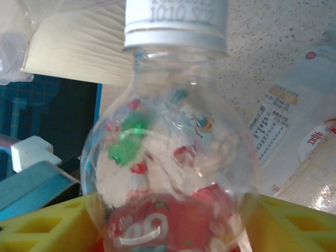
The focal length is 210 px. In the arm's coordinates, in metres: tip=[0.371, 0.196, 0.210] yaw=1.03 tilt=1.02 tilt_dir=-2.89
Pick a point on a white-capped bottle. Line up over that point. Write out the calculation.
White-capped bottle: pixel (168, 173)
Going straight down, the gripper lands at: (312, 180)
Gap right in the image ≈ 0.017 m, ignoring height (the point only appears left of the landing spot because of the viewpoint)
Gap up in the image ≈ 0.014 m
Image right, in the arm's axes = (cos(yaw), sin(yaw)) = (cos(1.03), sin(1.03)) = (0.515, 0.857)
Image up, in the arm's axes = (-sin(yaw), cos(yaw)) = (-0.857, 0.515)
Move = gap right × image right + gap up × image up = 0.017 × (0.515, 0.857) + 0.014 × (-0.857, 0.515) = (-0.003, 0.022) m
New position = tip + move = (0.371, 0.196) + (-0.003, 0.022) = (0.368, 0.218) m
Distance to move = √((-0.003)² + 0.022²) = 0.022 m
Lined up to begin with (within 0.02 m)? 0.022 ≥ 0.02, so no
